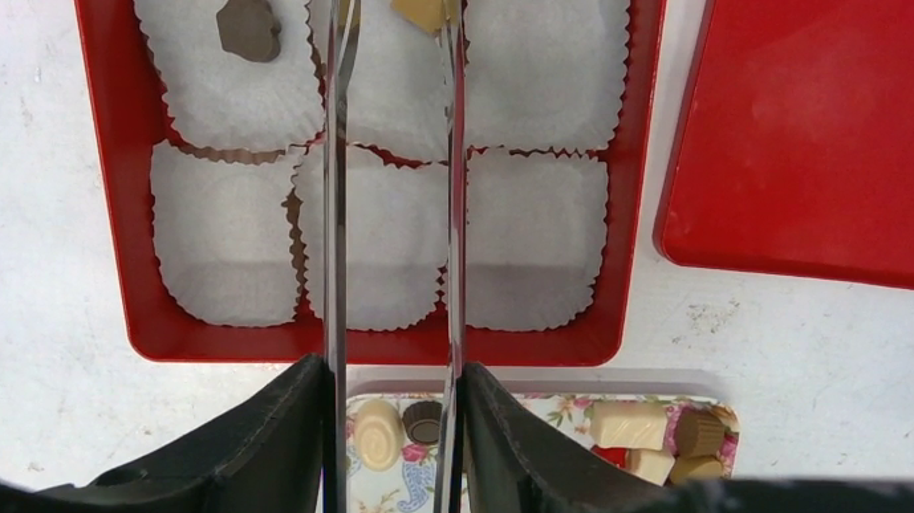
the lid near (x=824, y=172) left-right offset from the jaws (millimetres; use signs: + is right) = 194
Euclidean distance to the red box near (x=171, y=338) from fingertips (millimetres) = 140
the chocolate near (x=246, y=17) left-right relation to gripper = left
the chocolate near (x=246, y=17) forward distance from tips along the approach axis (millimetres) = 155
